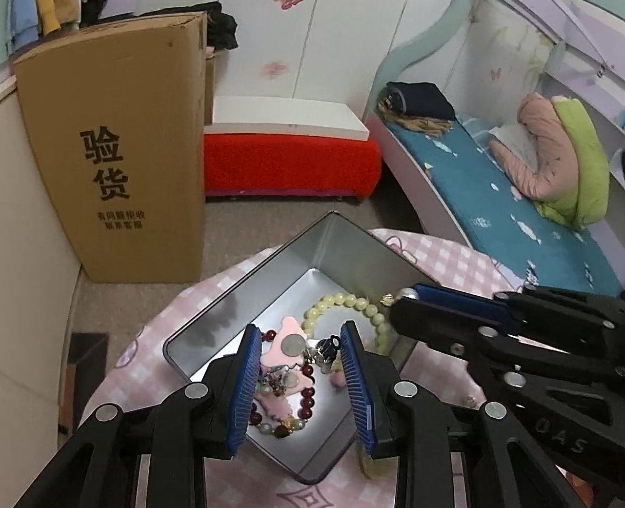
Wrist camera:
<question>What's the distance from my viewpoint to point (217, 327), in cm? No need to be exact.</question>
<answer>approx. 17 centimetres</answer>
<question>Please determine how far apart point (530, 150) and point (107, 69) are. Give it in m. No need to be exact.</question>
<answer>approx. 1.65 metres</answer>
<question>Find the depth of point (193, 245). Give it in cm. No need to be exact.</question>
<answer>approx. 90 centimetres</answer>
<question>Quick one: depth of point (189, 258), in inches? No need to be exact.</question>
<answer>approx. 37 inches</answer>
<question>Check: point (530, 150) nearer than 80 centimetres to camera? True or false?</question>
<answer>false</answer>
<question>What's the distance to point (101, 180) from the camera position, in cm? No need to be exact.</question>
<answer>approx. 63 centimetres</answer>
